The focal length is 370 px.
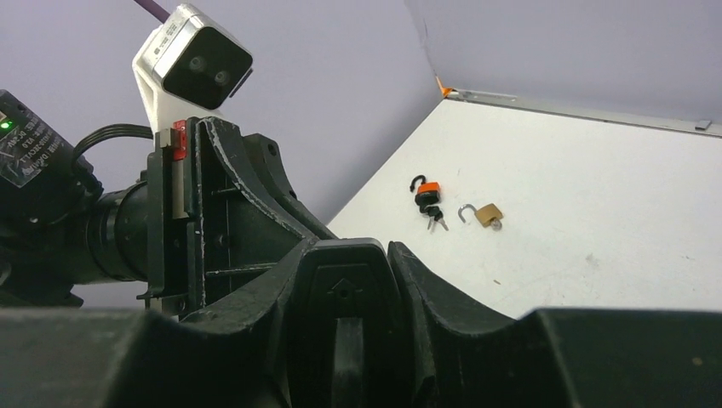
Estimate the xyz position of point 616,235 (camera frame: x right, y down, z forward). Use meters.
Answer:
(0.358, 0.044, 0.507)

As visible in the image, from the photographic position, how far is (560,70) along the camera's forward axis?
0.684m

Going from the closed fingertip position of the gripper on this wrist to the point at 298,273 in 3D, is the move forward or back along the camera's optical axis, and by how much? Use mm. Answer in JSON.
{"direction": "back", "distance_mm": 53}

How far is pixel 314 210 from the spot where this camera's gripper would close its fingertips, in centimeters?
71.2

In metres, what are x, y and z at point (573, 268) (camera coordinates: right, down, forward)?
(0.298, 0.090, 0.508)

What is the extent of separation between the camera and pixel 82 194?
20.1 centimetres

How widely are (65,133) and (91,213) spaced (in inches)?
18.13

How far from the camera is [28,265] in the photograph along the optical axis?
20.9 cm

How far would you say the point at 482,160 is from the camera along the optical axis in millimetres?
722

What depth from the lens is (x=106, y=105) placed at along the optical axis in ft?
1.854

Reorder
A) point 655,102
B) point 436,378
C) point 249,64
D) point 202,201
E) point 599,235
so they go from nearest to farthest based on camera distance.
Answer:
point 436,378 → point 202,201 → point 249,64 → point 599,235 → point 655,102

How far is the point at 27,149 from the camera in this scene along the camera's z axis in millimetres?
176

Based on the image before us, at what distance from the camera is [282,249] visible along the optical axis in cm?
17.2

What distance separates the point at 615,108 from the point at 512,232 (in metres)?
0.314

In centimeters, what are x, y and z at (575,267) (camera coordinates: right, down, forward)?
(30.0, 8.9, 50.6)

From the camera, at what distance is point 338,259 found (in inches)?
3.76

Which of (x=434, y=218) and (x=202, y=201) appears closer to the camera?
(x=202, y=201)

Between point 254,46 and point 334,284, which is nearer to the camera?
point 334,284

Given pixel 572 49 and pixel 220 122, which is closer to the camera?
pixel 220 122

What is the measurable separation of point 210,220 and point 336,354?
0.112 metres

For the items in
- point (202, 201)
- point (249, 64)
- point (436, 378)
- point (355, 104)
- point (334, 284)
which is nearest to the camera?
point (436, 378)

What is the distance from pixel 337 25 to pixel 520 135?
0.428m

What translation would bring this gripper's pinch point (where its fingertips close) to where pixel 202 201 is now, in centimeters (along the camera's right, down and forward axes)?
(-7.0, -1.9, 2.2)

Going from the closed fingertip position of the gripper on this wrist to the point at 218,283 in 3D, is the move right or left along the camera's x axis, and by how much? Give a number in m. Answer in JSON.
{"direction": "left", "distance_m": 0.061}

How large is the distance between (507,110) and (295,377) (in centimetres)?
79.8

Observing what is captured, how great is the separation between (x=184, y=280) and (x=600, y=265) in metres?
0.520

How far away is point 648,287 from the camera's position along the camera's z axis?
0.448 m
